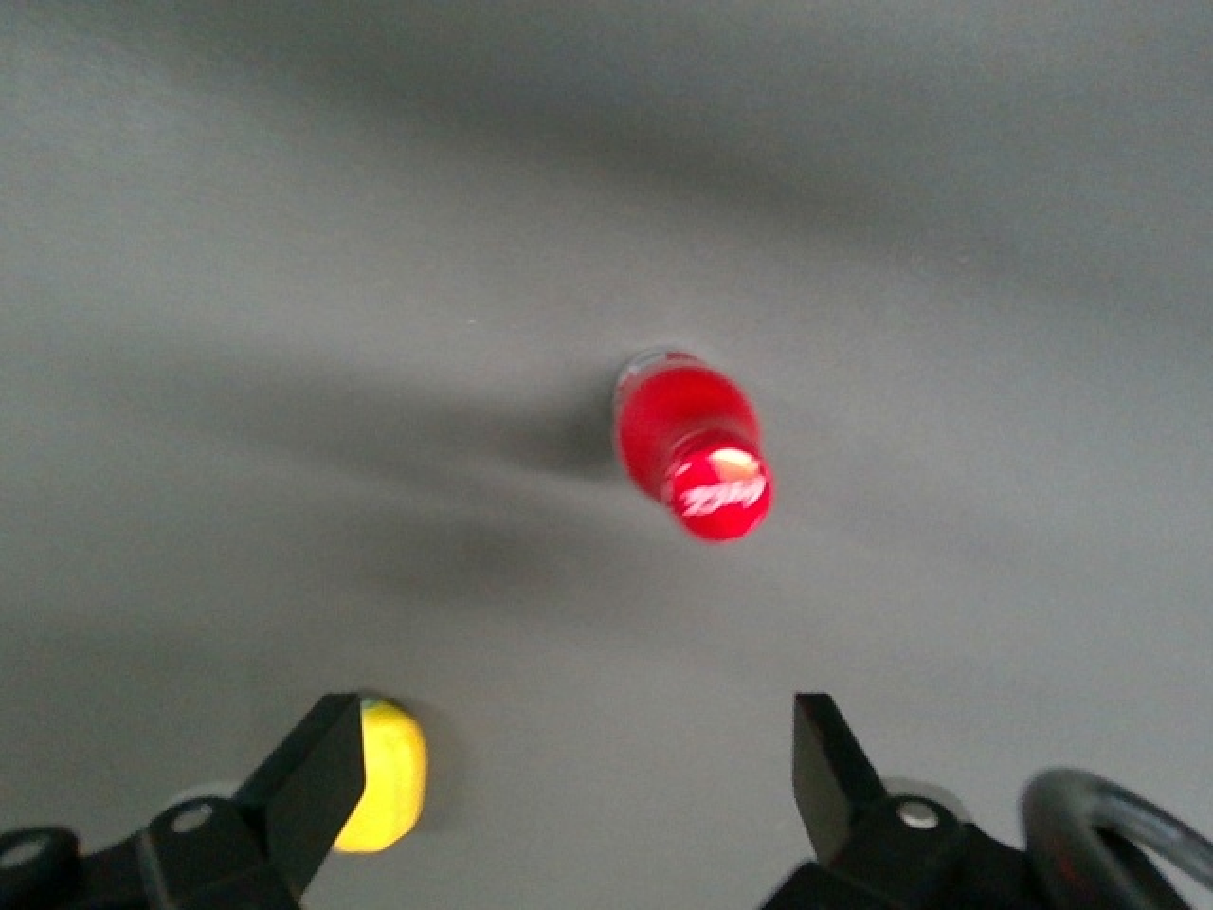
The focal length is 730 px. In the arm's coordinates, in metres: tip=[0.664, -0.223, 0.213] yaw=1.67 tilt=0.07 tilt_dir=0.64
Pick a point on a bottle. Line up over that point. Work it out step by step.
Bottle: pixel (688, 435)
Spot straight below the gripper: (580, 481)
Gap right in the image: about 0.033 m
Gap up in the image: about 0.049 m
Image right, in the arm's axes = (cos(yaw), sin(yaw)) = (cos(1.67), sin(1.67)) = (-0.099, 0.995)
Image up, in the arm's axes = (-sin(yaw), cos(yaw)) = (-0.995, -0.099)
Move = gap right * image right + gap up * image up = 0.033 * (-0.099, 0.995) + 0.049 * (-0.995, -0.099) = (-0.052, 0.028) m
Goal = tip + move = (0.664, -0.223) + (-0.052, 0.028) = (0.612, -0.195) m
Length of the move = sqrt((-0.052)^2 + 0.028^2) = 0.059 m
Lined up before the move (within 0.02 m)? 0.059 >= 0.02, so no
